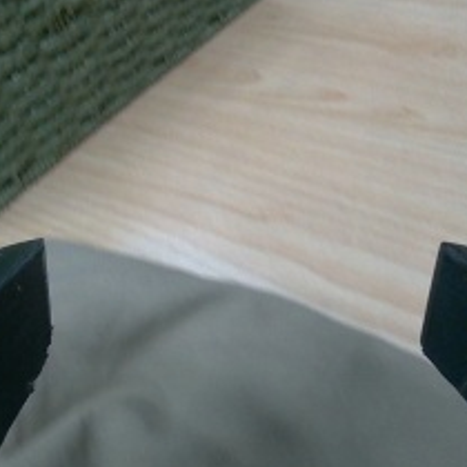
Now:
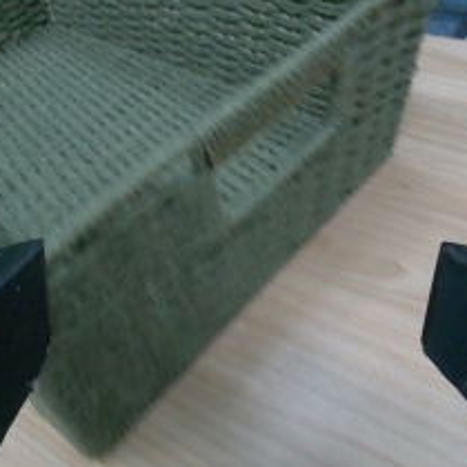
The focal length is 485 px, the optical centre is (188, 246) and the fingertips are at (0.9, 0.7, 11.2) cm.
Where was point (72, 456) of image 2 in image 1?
out of view
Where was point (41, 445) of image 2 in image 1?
out of view
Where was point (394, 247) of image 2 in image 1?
[255, 61]
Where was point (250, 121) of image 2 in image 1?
out of view
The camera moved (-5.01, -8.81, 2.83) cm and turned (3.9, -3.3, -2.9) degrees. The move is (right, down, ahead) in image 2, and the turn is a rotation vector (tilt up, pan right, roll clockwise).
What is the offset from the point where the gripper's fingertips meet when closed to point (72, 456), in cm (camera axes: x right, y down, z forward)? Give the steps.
In image 1: out of view, so can't triangulate
Depth ~ 21.0 cm
Right of the camera = (x - centre x) * depth / focal length = (72 - 188) * 21.0 / 485 = -5.0 cm
Down from the camera = (y - centre y) * depth / focal length = (456 - 246) * 21.0 / 485 = 9.1 cm
Offset = (right, down, depth) - fingertips = (-5.0, 9.1, 21.0) - (0.9, 0.7, 11.2) = (-5.9, 8.4, 9.8) cm
If I closed now, would that point be between the fingertips? no
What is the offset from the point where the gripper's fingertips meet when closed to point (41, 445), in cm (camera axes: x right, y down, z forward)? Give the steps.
In image 1: out of view, so can't triangulate
Depth ~ 21.5 cm
Right of the camera = (x - centre x) * depth / focal length = (41 - 188) * 21.5 / 485 = -6.5 cm
Down from the camera = (y - centre y) * depth / focal length = (445 - 246) * 21.5 / 485 = 8.8 cm
Offset = (right, down, depth) - fingertips = (-6.5, 8.8, 21.5) - (0.9, 0.7, 11.2) = (-7.4, 8.1, 10.3) cm
If I closed now, would that point be between the fingertips? no
